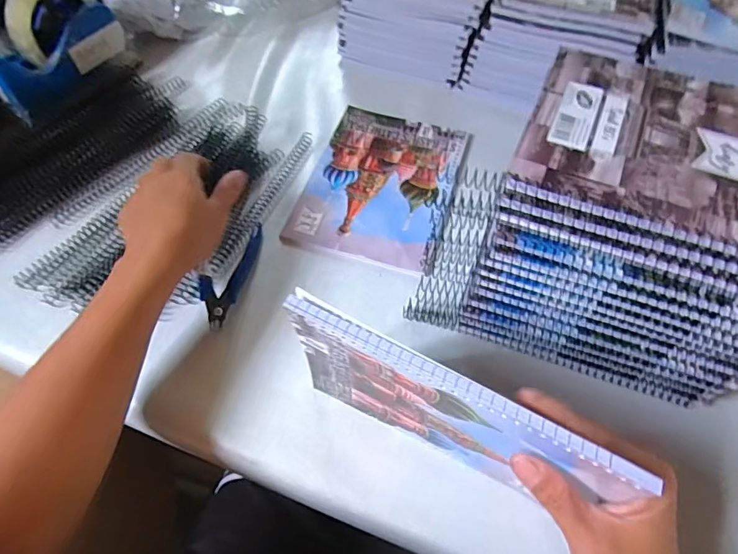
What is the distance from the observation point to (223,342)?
0.392 metres

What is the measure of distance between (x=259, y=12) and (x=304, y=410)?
0.538 m

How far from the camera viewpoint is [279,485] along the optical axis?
0.345 m

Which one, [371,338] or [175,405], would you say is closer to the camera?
[371,338]

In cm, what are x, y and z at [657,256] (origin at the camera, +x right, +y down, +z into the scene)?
(17.1, -1.2, 27.3)

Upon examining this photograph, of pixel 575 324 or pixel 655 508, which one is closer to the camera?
pixel 655 508

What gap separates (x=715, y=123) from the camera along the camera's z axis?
0.973 ft

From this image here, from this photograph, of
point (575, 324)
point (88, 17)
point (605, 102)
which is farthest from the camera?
point (88, 17)

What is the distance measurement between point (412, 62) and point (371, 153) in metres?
0.148

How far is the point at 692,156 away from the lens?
282 millimetres

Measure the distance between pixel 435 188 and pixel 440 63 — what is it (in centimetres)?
17.7

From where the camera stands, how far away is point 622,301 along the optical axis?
312 mm

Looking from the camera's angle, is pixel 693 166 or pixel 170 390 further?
pixel 170 390

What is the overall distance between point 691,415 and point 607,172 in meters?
0.214

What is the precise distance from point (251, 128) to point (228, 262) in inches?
6.20

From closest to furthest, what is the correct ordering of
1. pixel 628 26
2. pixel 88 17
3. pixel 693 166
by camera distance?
pixel 693 166
pixel 628 26
pixel 88 17

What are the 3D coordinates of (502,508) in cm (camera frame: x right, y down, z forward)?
(9.5, 16.4, 32.7)

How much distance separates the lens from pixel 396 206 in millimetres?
467

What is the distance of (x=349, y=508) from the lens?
33.4cm

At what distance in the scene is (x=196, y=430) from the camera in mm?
360

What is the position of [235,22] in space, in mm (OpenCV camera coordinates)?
(-178, -340, 616)

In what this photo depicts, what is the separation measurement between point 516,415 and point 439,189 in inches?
11.88

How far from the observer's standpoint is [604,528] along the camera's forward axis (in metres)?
0.227
